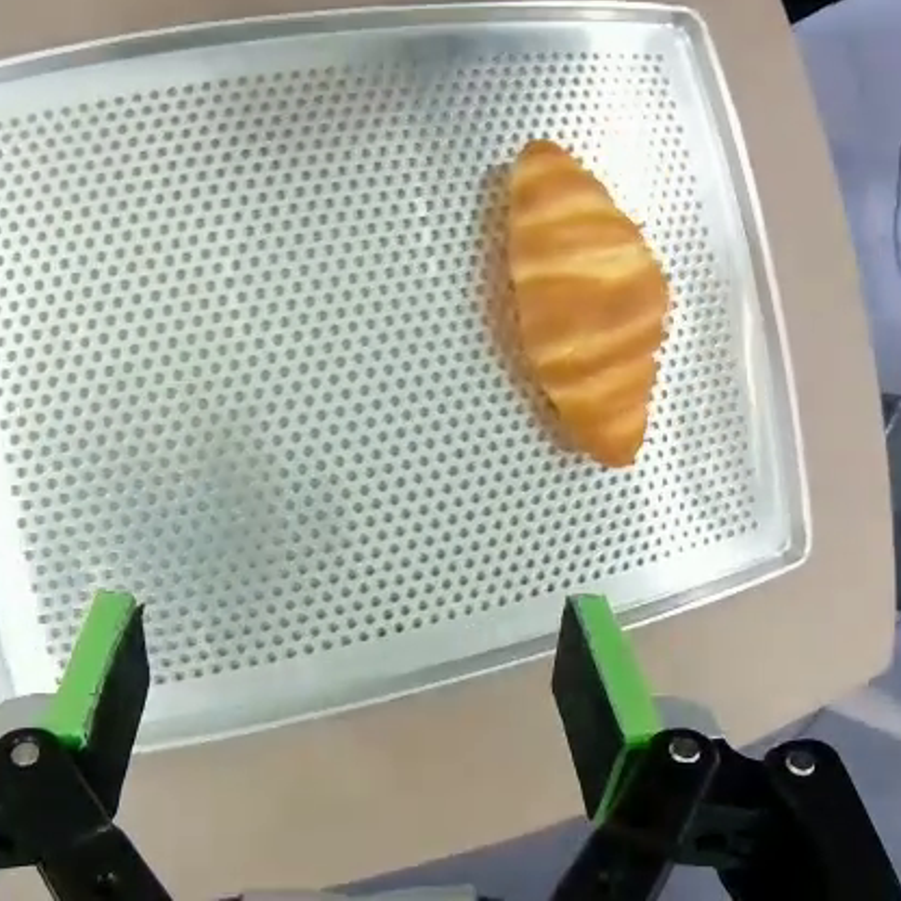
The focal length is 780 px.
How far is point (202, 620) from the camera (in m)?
0.319
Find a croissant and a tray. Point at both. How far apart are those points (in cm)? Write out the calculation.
Croissant: pixel (585, 293), depth ~ 30.5 cm
Tray: pixel (306, 362), depth ~ 33.1 cm
Gap in the image plane ~ 11.7 cm
Depth gap = 33.1 - 30.5 = 2.6 cm
Straight-line distance = sqrt(gap in the image plane**2 + depth gap**2) = sqrt(11.7**2 + 2.6**2) = 12.0 cm
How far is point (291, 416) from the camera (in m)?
0.329
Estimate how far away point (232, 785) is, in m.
0.320
